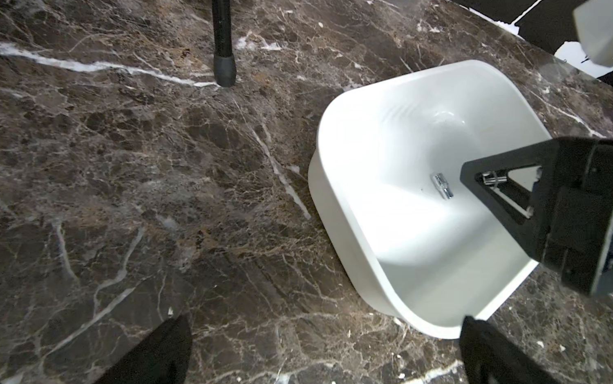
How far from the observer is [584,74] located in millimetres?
476

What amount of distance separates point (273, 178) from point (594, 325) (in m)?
0.368

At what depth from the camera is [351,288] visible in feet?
0.712

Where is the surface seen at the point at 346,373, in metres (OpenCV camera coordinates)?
(0.029, 0.117, 0.197)

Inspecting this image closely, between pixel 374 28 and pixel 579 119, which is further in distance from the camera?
pixel 579 119

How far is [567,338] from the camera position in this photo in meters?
0.261

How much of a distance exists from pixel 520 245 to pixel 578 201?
0.037 metres

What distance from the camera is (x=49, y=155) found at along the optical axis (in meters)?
0.190

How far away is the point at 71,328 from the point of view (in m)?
0.167

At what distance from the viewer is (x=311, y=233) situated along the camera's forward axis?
222 mm

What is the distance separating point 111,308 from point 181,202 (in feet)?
0.225

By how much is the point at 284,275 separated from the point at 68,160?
0.159m

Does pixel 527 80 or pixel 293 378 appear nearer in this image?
pixel 293 378

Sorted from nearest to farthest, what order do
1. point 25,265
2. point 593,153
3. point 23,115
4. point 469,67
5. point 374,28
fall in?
point 593,153, point 25,265, point 23,115, point 469,67, point 374,28

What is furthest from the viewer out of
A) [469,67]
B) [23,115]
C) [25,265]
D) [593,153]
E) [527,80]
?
[527,80]

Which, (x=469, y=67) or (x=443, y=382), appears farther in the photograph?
(x=469, y=67)

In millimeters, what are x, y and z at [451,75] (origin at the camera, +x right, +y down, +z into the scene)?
(138, -104, 246)

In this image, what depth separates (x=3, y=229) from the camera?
0.567ft

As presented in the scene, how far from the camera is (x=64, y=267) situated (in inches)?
6.87

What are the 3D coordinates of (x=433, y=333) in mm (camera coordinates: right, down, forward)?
(71, 73, 152)

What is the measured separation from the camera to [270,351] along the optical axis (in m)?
0.189

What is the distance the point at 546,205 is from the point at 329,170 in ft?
0.380

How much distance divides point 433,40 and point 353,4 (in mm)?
124
